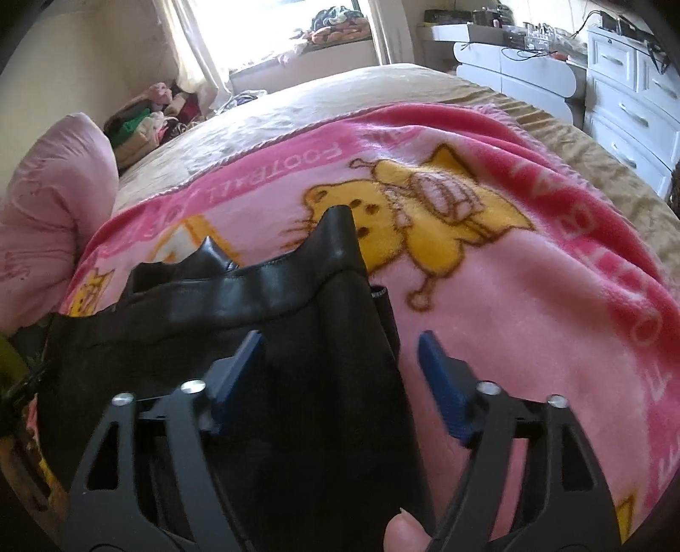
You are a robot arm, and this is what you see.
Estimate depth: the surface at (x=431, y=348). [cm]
10.0 cm.

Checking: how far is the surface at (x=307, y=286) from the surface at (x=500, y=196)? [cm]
About 20.1 cm.

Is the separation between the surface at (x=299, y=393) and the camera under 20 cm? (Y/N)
Y

